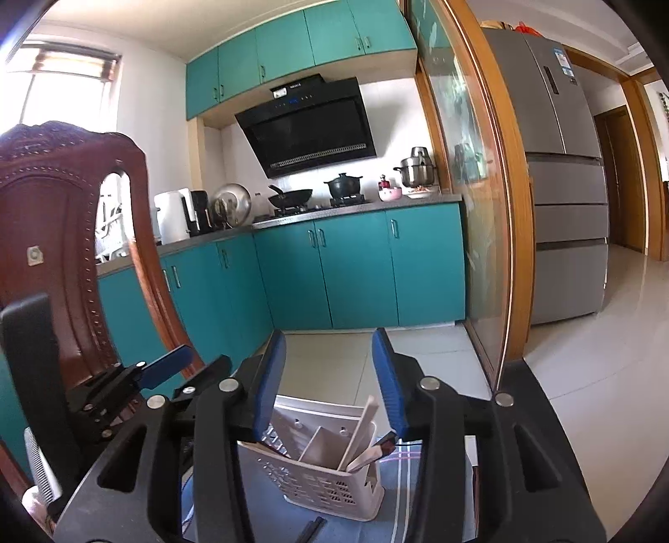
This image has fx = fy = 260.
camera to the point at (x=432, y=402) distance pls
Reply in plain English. The estimated depth of the point at (x=432, y=402) from the camera is 69 mm.
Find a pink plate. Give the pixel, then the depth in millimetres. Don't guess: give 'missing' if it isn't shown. missing
